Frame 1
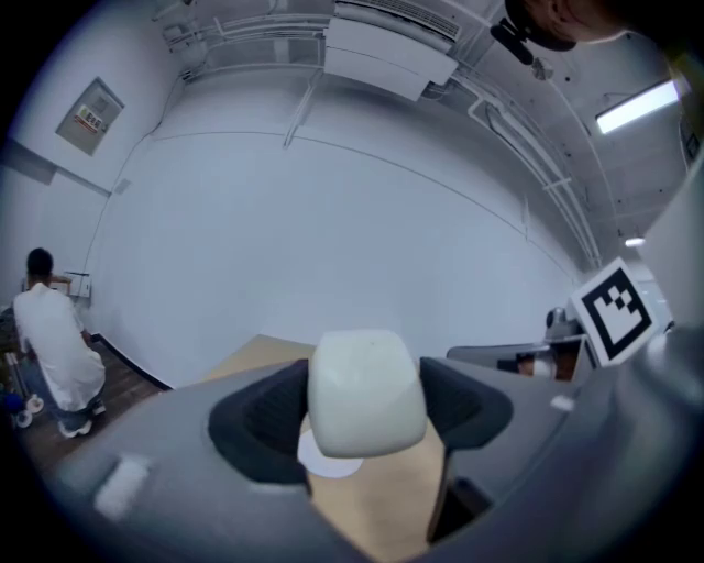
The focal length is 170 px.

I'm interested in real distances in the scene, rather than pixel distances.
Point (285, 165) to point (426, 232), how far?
102.8 cm
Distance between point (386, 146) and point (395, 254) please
83.9 cm
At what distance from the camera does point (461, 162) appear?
117.5 cm
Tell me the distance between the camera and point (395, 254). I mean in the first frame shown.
100.6 cm
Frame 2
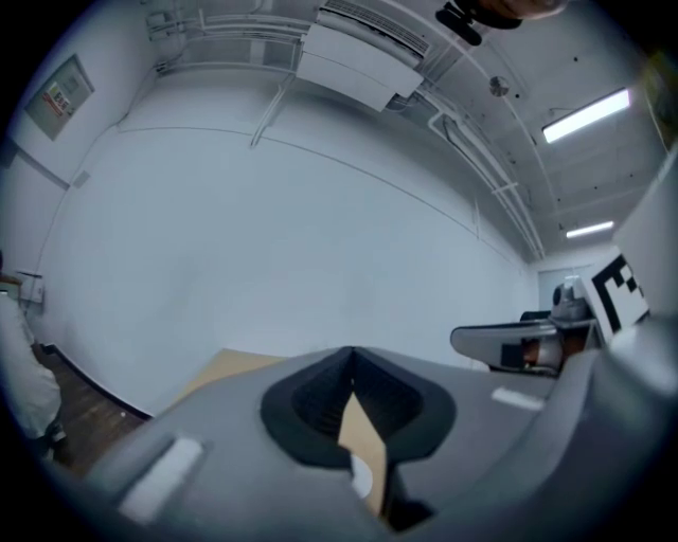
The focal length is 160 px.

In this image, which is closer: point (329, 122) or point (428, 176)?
point (329, 122)
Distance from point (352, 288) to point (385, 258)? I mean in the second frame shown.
31.5 cm
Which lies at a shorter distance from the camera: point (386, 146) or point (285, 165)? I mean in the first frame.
point (285, 165)
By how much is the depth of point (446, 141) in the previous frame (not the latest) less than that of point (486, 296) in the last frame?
43.7 cm
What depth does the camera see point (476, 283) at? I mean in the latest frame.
150.4 cm
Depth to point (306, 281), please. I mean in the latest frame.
84.7 cm
